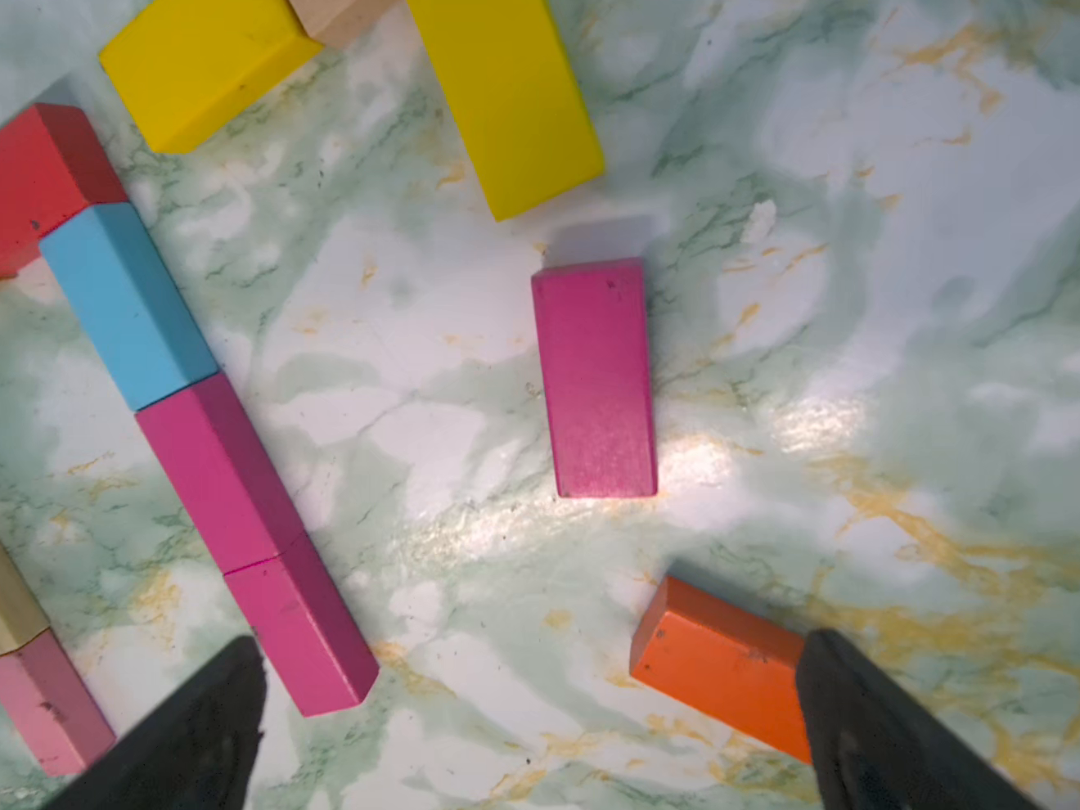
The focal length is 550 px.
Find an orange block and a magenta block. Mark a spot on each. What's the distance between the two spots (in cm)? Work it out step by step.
Orange block: pixel (713, 655), depth ≈ 16.0 cm
Magenta block: pixel (587, 297), depth ≈ 14.0 cm
Gap in the image plane ≈ 10.3 cm
Depth gap = 16.0 − 14.0 = 2.0 cm
Distance = √(gap in the image plane² + depth gap²) = √(10.3² + 2.0²) = 10.5 cm
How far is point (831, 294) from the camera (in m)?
0.142
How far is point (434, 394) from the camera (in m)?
0.173
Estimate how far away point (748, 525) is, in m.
0.163
